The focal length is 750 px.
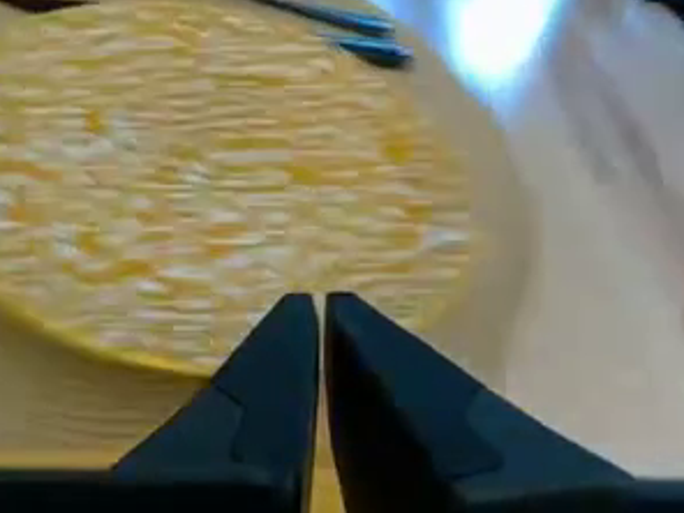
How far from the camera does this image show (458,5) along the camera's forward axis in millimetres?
479

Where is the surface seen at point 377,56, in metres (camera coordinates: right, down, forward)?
(0.018, -0.109, 0.406)

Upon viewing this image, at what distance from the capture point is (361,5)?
1.463 feet

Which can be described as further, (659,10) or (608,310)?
(659,10)

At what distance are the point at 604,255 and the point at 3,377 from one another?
24.7 centimetres

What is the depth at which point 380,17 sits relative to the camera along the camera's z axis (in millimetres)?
438

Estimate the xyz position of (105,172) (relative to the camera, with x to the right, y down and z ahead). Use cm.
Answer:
(-9.4, -3.3, 28.7)

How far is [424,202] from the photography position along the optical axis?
0.32 m

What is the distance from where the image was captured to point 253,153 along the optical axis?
0.32m

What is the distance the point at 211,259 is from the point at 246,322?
3.2 centimetres

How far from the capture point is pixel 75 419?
218 millimetres

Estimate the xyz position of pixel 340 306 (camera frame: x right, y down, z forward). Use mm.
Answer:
(-1, 6, 101)

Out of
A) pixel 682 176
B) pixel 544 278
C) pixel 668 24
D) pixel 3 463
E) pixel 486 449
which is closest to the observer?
pixel 486 449

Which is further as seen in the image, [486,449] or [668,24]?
[668,24]

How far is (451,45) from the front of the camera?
438 millimetres

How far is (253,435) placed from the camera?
64mm

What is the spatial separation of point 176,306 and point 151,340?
0.02 m

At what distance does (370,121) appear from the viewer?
0.35m

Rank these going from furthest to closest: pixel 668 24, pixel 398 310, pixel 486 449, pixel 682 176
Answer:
pixel 668 24, pixel 682 176, pixel 398 310, pixel 486 449

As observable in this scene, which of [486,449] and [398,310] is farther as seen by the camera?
[398,310]

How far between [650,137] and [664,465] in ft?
0.69

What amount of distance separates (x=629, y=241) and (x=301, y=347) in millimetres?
296

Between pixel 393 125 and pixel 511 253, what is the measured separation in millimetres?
80
